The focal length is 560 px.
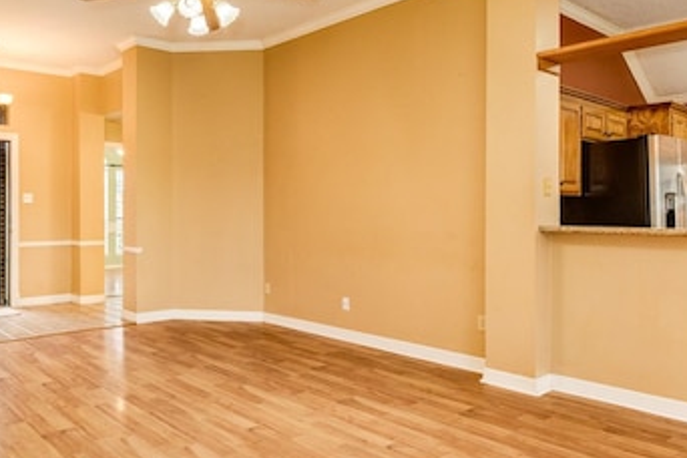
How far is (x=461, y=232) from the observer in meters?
4.64

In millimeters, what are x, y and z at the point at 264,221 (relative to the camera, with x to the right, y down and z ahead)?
(-920, -83, 6129)

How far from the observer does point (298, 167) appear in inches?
227

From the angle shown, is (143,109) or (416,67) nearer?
(416,67)

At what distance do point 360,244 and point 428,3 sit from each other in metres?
2.13

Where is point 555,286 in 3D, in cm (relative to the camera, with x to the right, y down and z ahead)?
(141, 39, 428)

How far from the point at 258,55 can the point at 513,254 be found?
351cm

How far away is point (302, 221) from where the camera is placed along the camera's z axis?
5.75 metres

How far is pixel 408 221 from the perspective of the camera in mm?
4945

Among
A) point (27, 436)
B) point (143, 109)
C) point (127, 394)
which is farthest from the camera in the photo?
point (143, 109)

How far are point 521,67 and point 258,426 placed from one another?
2.92m

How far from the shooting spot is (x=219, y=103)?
6.06m

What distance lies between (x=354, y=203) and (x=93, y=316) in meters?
3.31

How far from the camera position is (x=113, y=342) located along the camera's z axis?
4929mm

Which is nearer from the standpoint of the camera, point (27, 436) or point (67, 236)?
point (27, 436)

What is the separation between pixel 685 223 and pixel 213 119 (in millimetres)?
4384

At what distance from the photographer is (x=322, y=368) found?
14.7ft

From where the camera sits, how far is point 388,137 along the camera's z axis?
5.04 meters

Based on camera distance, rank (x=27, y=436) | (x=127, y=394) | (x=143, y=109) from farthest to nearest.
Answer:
1. (x=143, y=109)
2. (x=127, y=394)
3. (x=27, y=436)

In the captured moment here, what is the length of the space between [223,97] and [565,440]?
4531 mm

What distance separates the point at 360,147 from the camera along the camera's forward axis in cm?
524

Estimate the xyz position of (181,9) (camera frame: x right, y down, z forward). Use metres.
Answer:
(-0.90, -1.21, 2.90)
